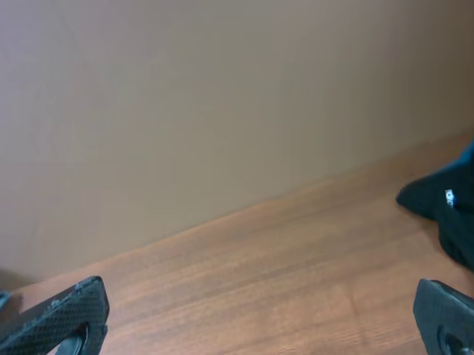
To line up with the small white tag at <449, 198>, the gripper must shift right.
The depth of the small white tag at <449, 198> is 39.9 centimetres.
